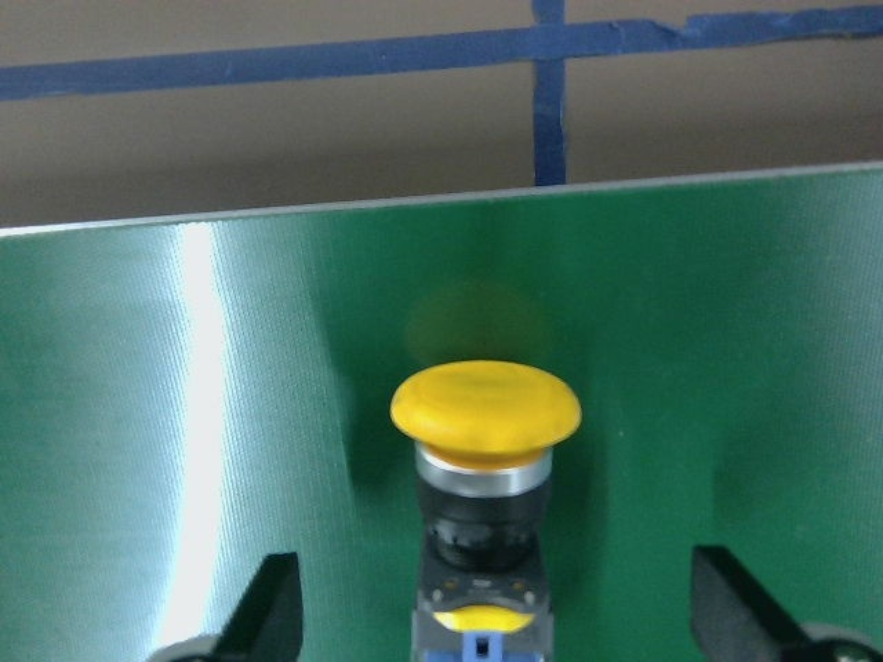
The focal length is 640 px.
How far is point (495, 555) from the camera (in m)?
0.141
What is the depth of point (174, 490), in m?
0.161
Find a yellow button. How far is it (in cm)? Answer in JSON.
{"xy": [483, 414], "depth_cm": 13.4}
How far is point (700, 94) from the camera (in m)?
0.198
